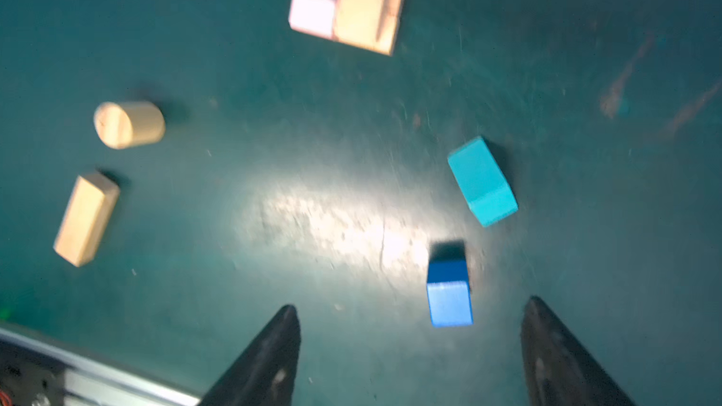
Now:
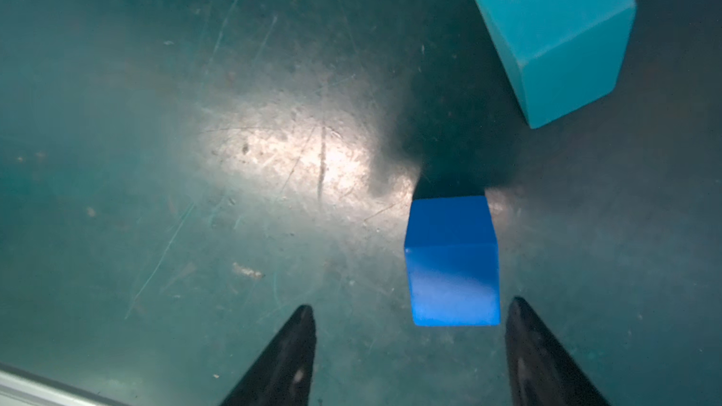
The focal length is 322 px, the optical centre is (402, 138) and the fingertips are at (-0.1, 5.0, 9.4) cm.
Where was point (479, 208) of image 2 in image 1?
[462, 266]
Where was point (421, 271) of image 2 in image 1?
[435, 297]
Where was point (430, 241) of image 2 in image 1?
[439, 282]
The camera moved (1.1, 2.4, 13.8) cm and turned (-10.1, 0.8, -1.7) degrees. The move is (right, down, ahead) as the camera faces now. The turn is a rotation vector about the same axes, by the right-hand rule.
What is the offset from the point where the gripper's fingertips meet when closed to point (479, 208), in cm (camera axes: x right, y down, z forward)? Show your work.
In image 1: (462, 266)
Lens distortion: small
With the camera's turn undone = (462, 266) rotated by (10.1, -0.8, 1.7) degrees = (452, 205)
Parallax in x = 452 − 479 = -27 px
Pixels from centre = 452 − 402 = 50 px
Depth = (focal length × move right − pixels from centre × move ahead) ÷ parallax = (322 × 1.1 − 50 × 13.8) ÷ (-27) = (354.2 − 690) ÷ (-27) = -335.8 ÷ (-27) = 12.4 cm
Right of the camera = (x − centre x) × depth ÷ focal length = (479 − 402) × 12.4 ÷ 322 = 3.0 cm
Down from the camera = (y − centre y) × depth ÷ focal length = (208 − 138) × 12.4 ÷ 322 = 2.7 cm
From the fingertips = (right, down, depth) − fingertips = (3.0, 2.7, 12.4) − (-0.1, 5.0, 9.4) = (3.1, -2.3, 3.0) cm
If I closed now, would that point be between the fingertips? no
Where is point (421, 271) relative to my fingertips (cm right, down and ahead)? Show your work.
In image 1: (435, 297)
Lens distortion: small, but non-square pixels can throw off triangulation
Depth by eye ≈ 10.5 cm
Right of the camera ≈ 0.6 cm
Down from the camera ≈ 4.1 cm
From the fingertips = (right, down, depth) − fingertips = (0.6, 4.1, 10.5) − (-0.1, 5.0, 9.4) = (0.7, -0.9, 1.1) cm
If I closed now, would that point be between the fingertips? maybe
